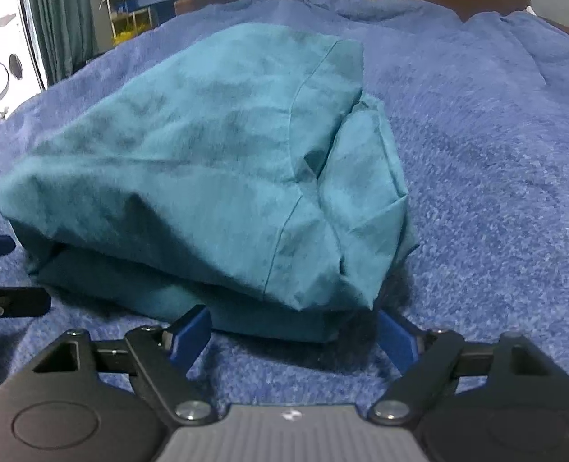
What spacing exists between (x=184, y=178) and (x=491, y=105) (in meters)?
0.449

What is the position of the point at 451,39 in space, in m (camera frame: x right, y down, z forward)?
(0.563, -0.654, 0.905)

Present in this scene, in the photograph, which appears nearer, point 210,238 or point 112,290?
point 210,238

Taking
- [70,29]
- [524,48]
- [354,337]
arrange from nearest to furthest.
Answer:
1. [354,337]
2. [524,48]
3. [70,29]

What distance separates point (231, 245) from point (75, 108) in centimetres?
74.7

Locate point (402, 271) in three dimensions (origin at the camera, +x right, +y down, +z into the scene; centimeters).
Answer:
(8.1, 2.7, 22.0)

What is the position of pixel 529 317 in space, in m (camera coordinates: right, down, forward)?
(0.163, 0.057, 0.175)

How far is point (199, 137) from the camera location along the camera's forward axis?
0.864 ft

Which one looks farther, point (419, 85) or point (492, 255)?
point (419, 85)

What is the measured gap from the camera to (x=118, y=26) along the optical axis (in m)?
2.411

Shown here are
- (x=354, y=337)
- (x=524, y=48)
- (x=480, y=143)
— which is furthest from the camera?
(x=524, y=48)

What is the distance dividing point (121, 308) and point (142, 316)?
0.068 feet

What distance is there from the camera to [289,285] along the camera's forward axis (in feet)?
0.498

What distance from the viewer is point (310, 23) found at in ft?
3.791

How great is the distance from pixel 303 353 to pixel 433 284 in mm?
99

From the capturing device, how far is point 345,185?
213mm

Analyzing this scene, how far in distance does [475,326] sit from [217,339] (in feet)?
0.530

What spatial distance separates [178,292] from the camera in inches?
7.62

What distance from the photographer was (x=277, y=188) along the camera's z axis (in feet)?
0.583

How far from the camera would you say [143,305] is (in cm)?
20.4

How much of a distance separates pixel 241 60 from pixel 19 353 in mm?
339

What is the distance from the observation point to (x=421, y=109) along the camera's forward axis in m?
0.400

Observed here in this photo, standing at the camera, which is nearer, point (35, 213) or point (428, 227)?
point (35, 213)
